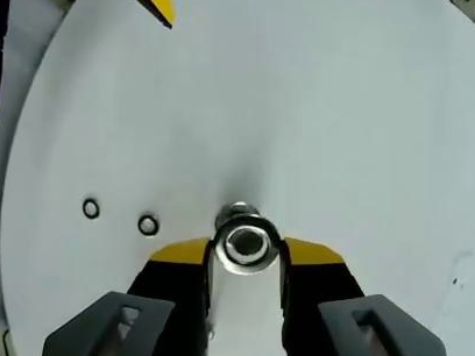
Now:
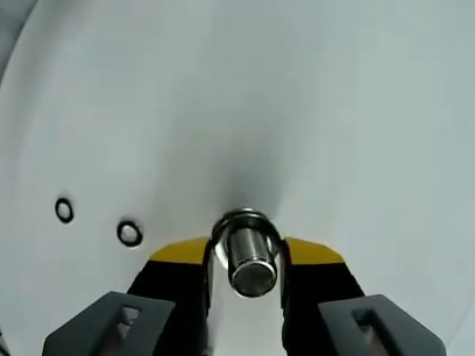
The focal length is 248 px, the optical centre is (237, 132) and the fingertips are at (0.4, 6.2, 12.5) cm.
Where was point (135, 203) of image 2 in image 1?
[152, 200]
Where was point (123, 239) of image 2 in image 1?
[143, 230]
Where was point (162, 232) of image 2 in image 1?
[176, 224]
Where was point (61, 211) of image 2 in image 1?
[88, 209]
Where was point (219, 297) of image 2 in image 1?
[217, 291]
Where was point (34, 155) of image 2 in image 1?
[60, 162]
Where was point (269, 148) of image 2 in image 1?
[265, 156]
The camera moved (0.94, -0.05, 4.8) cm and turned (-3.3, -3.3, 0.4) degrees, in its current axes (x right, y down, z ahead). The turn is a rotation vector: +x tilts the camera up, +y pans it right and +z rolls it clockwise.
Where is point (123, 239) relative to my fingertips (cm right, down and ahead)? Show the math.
In image 1: (143, 230)
Lens distortion: too large to triangulate
Depth ≈ 14.0 cm
Right of the camera ≈ -7.5 cm
Down from the camera ≈ 7.1 cm
From the fingertips = (right, down, depth) − fingertips = (-7.5, 7.1, 14.0) − (0.4, 6.2, 12.5) = (-7.9, 0.9, 1.5) cm
If I closed now, would that point be between the fingertips? no
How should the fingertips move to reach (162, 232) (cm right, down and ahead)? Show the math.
In image 1: (176, 224)
Lens distortion: significant, but it mostly cancels in the depth
With the camera's turn undone = (176, 224) rotated by (3.3, 3.3, -0.4) degrees = (193, 207)
Disparity in x = 193 − 162 = 31 px
Pixels from centre = 193 − 237 = -44 px
Depth = (focal length × move right − pixels from centre × move ahead) ÷ disparity = (248 × 0.94 − (-44) × 4.8) ÷ 31 = (233.12 − (-211.2)) ÷ 31 = 444.32 ÷ 31 = 14.3 cm
Right of the camera ≈ -4.8 cm
Down from the camera ≈ 6.3 cm
From the fingertips = (right, down, depth) − fingertips = (-4.8, 6.3, 14.3) − (0.4, 6.2, 12.5) = (-5.2, 0.1, 1.8) cm
If I closed now, would that point be between the fingertips? no
